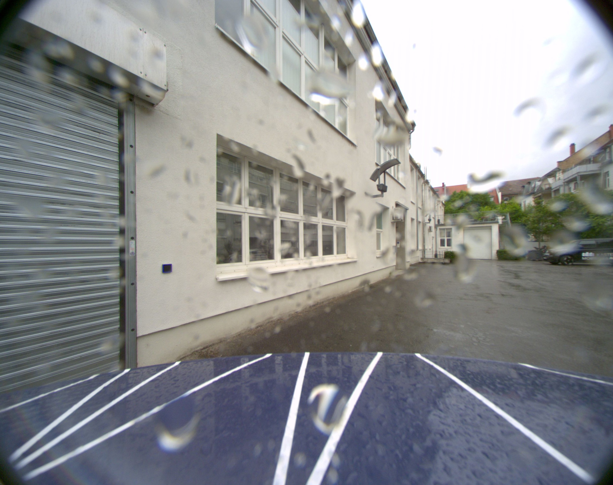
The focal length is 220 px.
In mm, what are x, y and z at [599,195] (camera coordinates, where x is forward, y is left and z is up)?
(22820, -30923, 5209)

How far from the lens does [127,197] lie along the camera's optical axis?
2.31 m

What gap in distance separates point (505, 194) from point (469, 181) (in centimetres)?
998

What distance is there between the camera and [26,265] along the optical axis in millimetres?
1792

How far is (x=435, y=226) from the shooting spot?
84.5 feet

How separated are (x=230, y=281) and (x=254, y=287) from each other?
16.2 inches

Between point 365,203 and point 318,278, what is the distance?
143 inches

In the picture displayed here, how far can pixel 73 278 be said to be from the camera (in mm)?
2000

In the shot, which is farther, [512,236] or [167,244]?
[512,236]

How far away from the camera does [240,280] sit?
3760 mm

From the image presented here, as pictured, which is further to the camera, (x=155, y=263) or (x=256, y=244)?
(x=256, y=244)

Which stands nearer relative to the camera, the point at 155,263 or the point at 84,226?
the point at 84,226

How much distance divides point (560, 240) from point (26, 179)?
4067 centimetres

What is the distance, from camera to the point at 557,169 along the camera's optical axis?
37.1m

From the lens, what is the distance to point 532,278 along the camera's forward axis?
1024cm

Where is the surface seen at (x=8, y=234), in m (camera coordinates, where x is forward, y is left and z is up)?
(1.72, 2.39, 0.08)

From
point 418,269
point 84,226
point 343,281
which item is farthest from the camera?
point 418,269

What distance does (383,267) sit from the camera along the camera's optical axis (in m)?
9.04

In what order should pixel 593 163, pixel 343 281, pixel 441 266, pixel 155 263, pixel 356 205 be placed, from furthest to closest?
pixel 593 163 → pixel 441 266 → pixel 356 205 → pixel 343 281 → pixel 155 263

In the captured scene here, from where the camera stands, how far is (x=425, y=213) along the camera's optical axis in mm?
20637

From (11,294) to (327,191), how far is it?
5649 mm

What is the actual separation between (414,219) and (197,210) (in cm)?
1673

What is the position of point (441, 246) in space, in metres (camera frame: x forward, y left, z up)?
(31.00, -19.30, -0.17)
